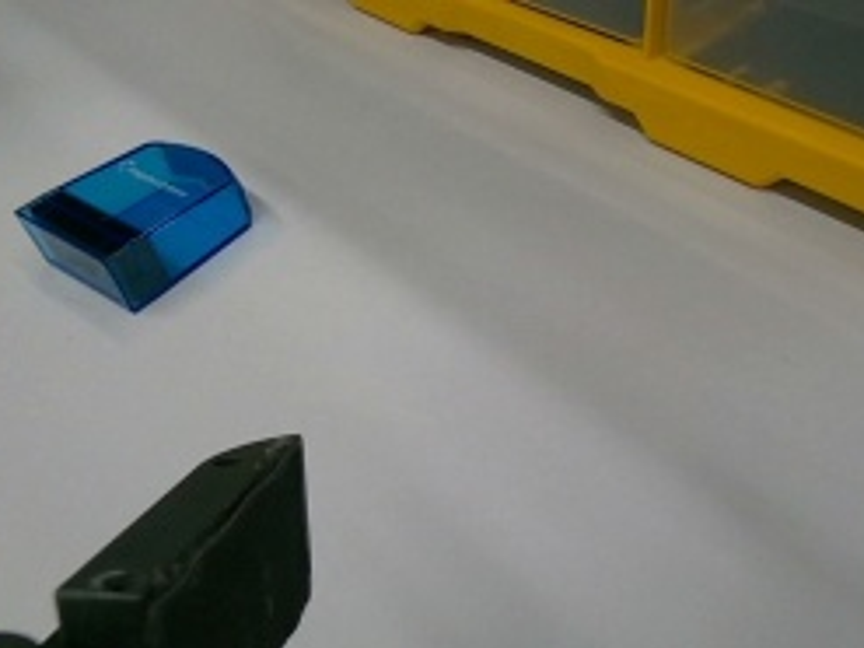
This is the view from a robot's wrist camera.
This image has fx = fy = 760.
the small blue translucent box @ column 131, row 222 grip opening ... 2.4 inches
